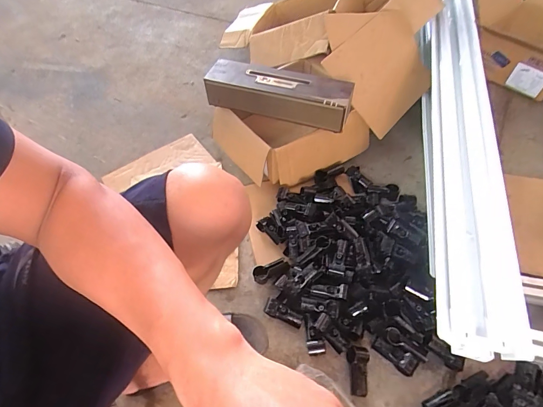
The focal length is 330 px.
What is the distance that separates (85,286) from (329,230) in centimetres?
54.8

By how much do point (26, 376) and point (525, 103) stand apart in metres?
1.516

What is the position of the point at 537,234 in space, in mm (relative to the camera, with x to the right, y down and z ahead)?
(649, 74, 834)

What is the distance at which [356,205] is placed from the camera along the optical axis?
0.827 metres

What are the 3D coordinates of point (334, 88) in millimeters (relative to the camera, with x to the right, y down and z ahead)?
(158, -288, 825)

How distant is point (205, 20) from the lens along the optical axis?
5.665 ft

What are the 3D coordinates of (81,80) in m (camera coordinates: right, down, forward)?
(-0.805, -0.523, 1.359)

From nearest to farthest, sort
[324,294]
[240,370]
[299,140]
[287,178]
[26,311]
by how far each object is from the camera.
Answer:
[240,370]
[26,311]
[324,294]
[299,140]
[287,178]

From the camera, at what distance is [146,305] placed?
0.847 feet

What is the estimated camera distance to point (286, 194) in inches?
34.24

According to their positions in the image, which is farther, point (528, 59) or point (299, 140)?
point (528, 59)

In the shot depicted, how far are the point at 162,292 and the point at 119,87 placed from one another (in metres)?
1.296

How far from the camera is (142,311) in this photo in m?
0.258

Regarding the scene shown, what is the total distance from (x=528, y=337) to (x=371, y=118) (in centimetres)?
59.8

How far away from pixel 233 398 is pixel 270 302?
1.628 ft

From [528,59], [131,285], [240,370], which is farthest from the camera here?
[528,59]

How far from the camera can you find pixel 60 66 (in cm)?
147.0

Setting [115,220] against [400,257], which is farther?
[400,257]

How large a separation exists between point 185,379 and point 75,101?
1.369 metres

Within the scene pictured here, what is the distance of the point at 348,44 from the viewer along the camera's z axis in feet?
2.955

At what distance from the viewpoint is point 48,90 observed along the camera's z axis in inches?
52.71

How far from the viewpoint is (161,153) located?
1.022 meters

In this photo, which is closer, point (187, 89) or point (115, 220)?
point (115, 220)
